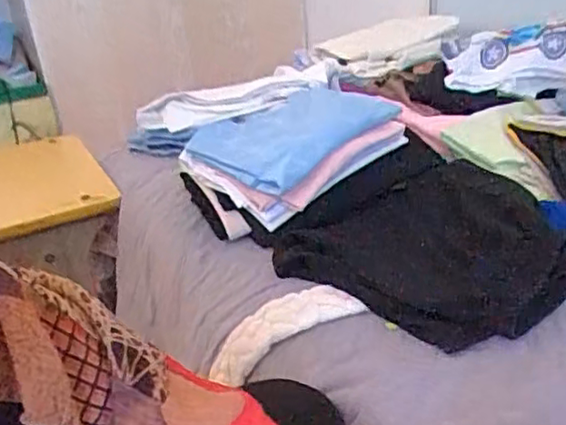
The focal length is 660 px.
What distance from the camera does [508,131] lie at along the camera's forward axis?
795 millimetres

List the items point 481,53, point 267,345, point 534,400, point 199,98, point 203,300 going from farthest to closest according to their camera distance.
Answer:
1. point 199,98
2. point 481,53
3. point 203,300
4. point 267,345
5. point 534,400

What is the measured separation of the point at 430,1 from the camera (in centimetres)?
116.7

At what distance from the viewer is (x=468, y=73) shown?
96.0cm

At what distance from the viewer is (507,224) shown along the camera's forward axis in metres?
0.612

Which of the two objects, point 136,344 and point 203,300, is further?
point 203,300

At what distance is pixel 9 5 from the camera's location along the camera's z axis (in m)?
1.814

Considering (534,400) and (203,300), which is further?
(203,300)

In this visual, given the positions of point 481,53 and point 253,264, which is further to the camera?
point 481,53

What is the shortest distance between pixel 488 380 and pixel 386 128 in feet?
1.081

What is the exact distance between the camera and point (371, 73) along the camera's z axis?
3.612 feet

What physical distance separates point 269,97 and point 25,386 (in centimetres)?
71.3

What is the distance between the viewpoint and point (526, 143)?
2.517ft

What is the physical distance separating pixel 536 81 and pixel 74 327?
76.3cm

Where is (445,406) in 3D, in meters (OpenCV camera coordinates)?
(0.117, 0.140, 0.465)

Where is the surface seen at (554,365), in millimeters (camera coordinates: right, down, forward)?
(209, 118, 495)

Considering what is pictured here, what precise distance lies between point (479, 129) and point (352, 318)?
0.378m

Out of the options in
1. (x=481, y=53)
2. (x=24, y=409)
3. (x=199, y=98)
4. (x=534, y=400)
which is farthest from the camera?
(x=199, y=98)

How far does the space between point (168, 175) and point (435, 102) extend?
15.83 inches

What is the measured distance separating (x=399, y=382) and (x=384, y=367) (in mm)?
24

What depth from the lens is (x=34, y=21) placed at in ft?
6.034

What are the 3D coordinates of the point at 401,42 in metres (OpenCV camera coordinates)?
(0.200, -0.288, 1.115)

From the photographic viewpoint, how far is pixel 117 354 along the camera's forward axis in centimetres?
30.4
